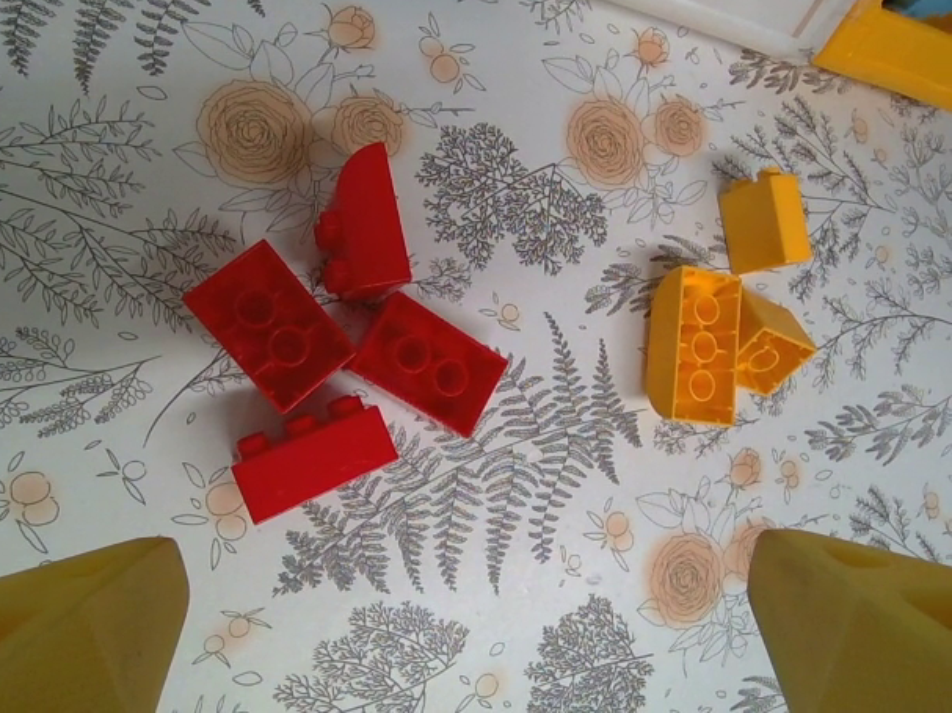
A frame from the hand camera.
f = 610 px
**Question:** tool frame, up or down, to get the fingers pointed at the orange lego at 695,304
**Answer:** Shift down.

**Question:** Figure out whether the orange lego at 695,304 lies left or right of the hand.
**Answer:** The answer is right.

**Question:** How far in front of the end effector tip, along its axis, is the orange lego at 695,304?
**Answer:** 6.5 inches ahead.

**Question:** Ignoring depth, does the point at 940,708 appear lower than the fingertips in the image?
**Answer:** Yes.

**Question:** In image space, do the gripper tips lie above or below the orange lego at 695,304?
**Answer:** The gripper tips appear below the orange lego at 695,304 in the picture.

